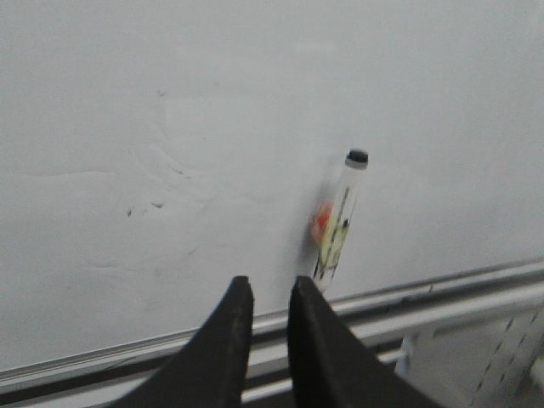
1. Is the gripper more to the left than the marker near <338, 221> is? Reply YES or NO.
YES
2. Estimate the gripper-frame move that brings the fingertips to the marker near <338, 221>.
right: 4.8 centimetres, down: 5.1 centimetres and forward: 16.3 centimetres
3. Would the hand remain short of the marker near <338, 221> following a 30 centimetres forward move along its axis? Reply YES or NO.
NO
